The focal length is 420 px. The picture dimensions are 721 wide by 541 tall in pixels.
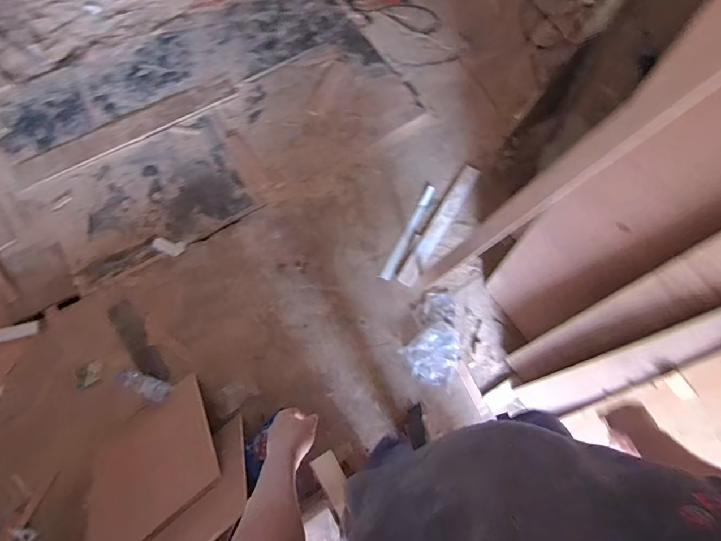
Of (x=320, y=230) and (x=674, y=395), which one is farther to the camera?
(x=320, y=230)

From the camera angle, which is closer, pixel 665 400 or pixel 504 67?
pixel 665 400

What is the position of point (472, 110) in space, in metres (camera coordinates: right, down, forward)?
(0.519, -0.733, 1.878)

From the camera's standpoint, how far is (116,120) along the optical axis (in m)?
2.027

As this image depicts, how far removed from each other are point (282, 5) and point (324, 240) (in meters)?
1.409

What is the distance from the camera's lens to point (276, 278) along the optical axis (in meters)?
1.724

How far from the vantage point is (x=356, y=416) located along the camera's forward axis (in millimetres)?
1487

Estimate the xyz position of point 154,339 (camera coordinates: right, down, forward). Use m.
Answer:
(-0.772, 0.262, 1.629)

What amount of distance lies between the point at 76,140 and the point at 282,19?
1169mm

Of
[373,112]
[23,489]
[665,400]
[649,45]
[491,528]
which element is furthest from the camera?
[373,112]

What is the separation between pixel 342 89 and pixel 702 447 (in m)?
1.887

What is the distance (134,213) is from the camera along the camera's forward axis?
72.26 inches

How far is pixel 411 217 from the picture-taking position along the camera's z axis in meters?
1.728

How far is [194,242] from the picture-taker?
1755 mm

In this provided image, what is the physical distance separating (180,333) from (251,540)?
4.364 feet

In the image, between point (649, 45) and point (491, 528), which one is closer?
point (491, 528)

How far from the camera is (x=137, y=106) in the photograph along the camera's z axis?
205.0 centimetres

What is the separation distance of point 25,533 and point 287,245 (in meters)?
1.295

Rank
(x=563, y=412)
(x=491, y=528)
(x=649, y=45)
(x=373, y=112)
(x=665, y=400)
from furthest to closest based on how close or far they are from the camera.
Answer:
1. (x=373, y=112)
2. (x=563, y=412)
3. (x=665, y=400)
4. (x=649, y=45)
5. (x=491, y=528)

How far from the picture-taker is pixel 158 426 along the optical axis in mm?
1451

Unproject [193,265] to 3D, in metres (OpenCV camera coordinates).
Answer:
(-0.672, -0.020, 1.741)

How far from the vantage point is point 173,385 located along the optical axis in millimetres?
1539

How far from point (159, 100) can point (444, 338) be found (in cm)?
172.1
